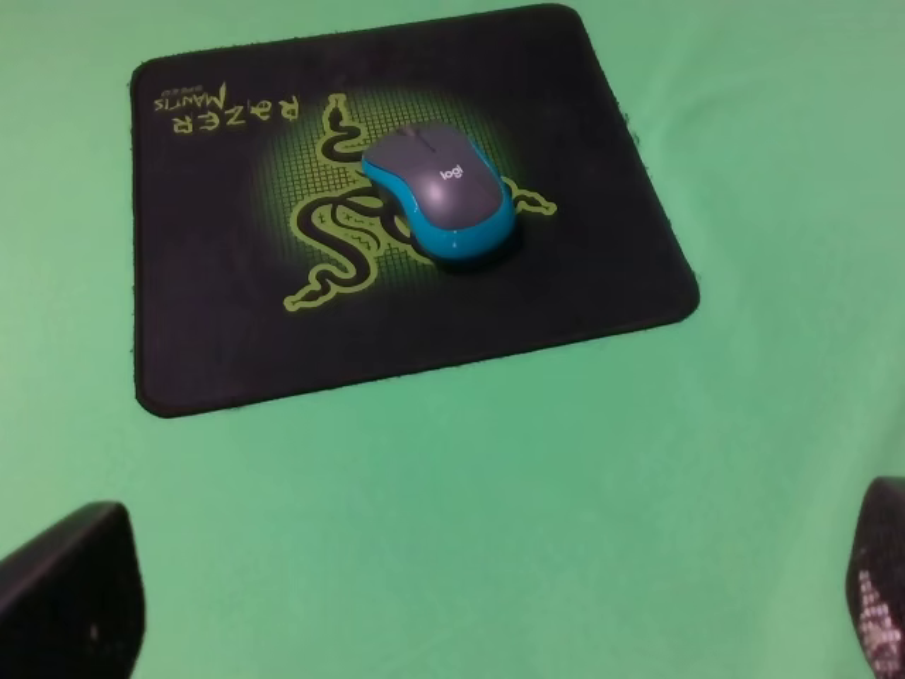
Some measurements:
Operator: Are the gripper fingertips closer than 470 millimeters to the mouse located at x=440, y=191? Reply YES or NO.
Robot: YES
